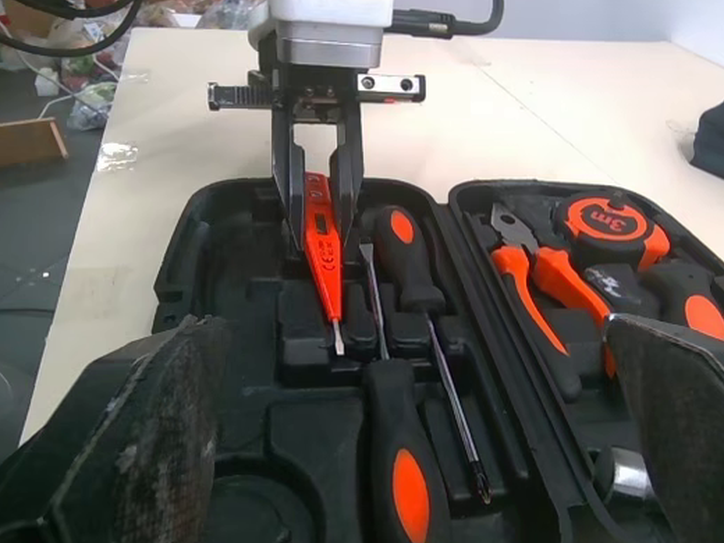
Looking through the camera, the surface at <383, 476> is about 18.9 cm away.
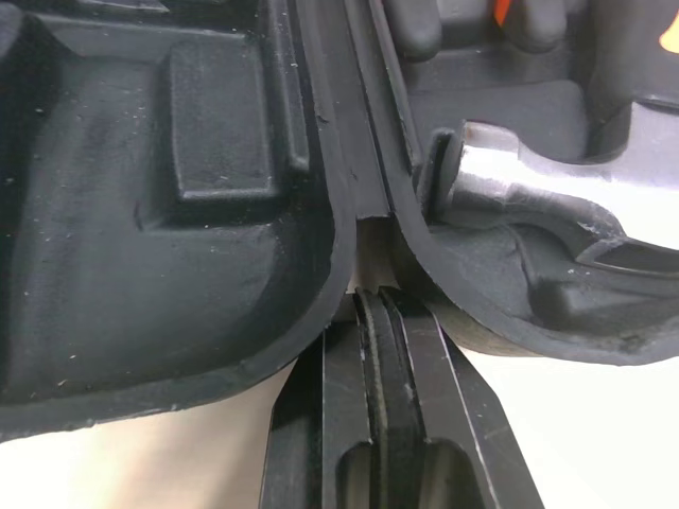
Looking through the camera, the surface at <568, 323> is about 9.1 cm away.
